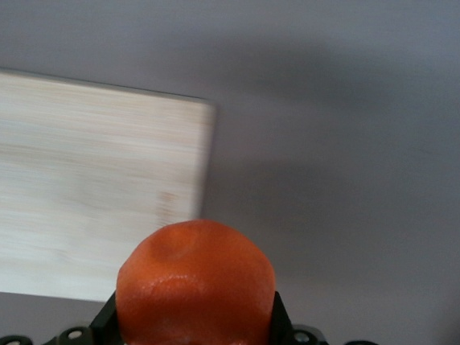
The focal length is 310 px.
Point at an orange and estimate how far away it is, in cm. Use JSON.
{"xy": [195, 289], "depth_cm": 11.9}
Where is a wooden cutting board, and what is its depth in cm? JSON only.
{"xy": [73, 169], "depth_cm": 26.7}
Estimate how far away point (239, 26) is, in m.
0.225
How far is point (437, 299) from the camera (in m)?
0.385
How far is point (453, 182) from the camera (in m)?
0.299
